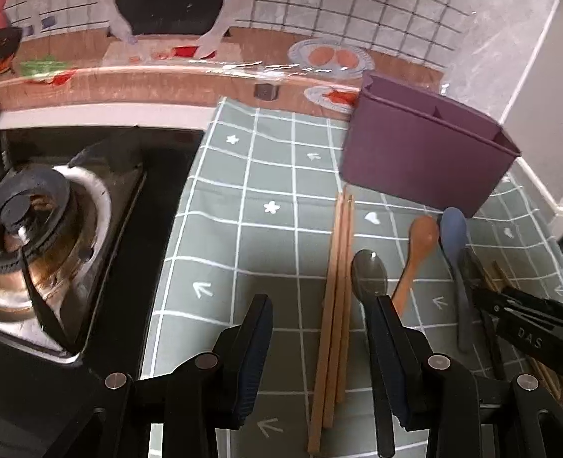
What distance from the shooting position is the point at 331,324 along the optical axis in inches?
8.42

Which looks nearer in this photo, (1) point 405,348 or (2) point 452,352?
(1) point 405,348

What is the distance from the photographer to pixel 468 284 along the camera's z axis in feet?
0.847

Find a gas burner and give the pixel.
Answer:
[28,234]

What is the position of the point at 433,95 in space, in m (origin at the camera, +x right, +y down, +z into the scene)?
(0.175, -0.158, 0.306)

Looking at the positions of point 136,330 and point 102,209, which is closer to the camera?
point 136,330

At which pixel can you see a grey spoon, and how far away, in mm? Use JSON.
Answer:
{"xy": [369, 274], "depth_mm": 252}

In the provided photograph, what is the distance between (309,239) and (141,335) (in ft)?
0.527

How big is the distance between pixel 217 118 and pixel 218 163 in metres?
0.083

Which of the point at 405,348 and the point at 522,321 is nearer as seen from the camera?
the point at 405,348

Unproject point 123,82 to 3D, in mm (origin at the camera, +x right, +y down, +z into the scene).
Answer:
(-236, -206, 370)

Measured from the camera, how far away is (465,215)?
0.324 meters

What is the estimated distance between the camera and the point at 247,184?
12.06 inches

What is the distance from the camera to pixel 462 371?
0.212ft

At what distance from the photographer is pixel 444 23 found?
30.8 centimetres

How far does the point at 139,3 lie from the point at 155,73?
10.7 cm

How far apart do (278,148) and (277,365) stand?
24.9 cm

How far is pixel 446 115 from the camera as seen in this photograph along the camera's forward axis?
0.312 metres

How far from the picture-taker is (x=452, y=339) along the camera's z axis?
217 millimetres
